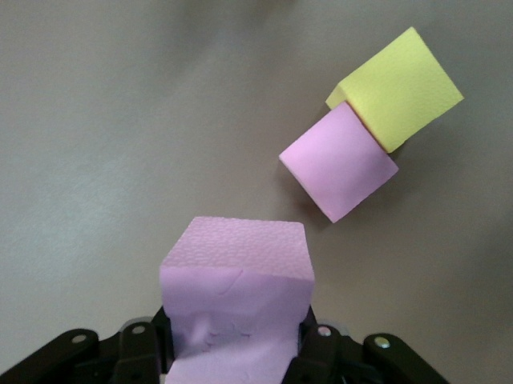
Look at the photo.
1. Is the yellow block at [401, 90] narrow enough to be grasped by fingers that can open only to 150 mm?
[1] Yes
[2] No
[1] Yes
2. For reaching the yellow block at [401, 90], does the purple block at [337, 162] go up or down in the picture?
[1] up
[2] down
[1] up
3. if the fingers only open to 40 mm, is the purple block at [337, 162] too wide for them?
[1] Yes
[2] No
[1] Yes
